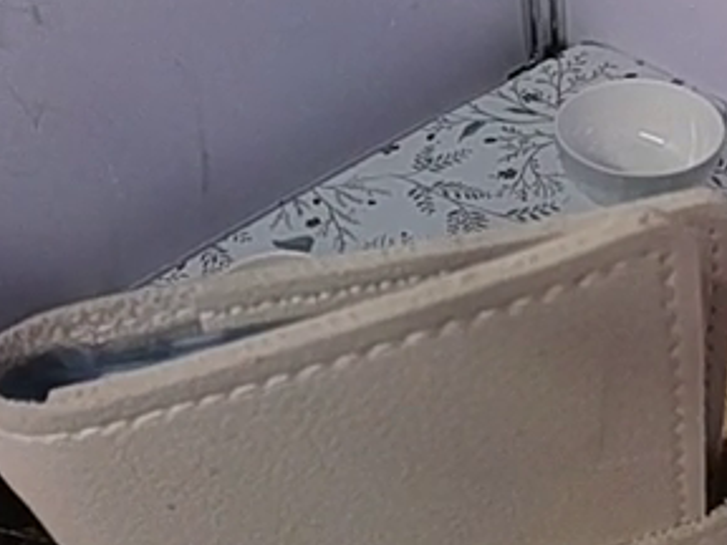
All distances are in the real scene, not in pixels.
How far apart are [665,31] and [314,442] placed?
0.70 meters

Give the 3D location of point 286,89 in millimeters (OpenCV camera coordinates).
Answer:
(-65, -149, 700)

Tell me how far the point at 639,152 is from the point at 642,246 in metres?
0.57

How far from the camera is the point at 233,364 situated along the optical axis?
7.1cm

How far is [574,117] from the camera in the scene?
596 mm

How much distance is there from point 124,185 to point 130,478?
2.011 ft

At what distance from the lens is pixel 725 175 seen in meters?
0.60

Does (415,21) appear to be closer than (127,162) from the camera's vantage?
No

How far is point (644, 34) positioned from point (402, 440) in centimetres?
71.9

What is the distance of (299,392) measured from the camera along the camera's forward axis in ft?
0.23

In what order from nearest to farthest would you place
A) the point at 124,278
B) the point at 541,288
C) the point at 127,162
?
the point at 541,288, the point at 127,162, the point at 124,278

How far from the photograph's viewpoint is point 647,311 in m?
0.07

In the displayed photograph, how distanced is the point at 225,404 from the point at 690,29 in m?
0.69

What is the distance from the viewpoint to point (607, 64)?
0.74 m

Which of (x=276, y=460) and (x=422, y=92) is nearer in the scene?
(x=276, y=460)

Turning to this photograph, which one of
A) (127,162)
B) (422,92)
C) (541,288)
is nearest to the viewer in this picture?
(541,288)

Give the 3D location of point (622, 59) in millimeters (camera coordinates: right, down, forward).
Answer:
(233, -195, 741)

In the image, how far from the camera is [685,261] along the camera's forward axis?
0.07 metres

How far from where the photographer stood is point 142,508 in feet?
0.26

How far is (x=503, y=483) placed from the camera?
0.257 feet

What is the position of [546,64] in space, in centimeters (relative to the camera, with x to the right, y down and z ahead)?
(16.5, -19.0, 75.5)

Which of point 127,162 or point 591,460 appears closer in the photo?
point 591,460
